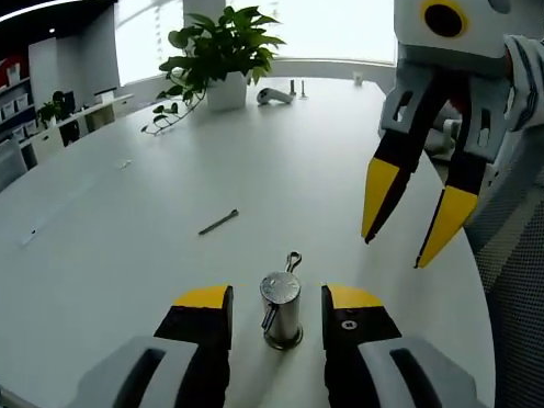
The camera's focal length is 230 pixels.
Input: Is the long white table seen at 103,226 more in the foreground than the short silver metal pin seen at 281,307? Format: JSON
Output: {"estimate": false}
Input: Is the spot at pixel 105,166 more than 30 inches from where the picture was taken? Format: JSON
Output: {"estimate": false}
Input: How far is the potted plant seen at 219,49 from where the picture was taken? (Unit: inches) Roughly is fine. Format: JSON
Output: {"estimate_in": 22}
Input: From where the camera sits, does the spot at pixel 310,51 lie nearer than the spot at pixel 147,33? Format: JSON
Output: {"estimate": true}
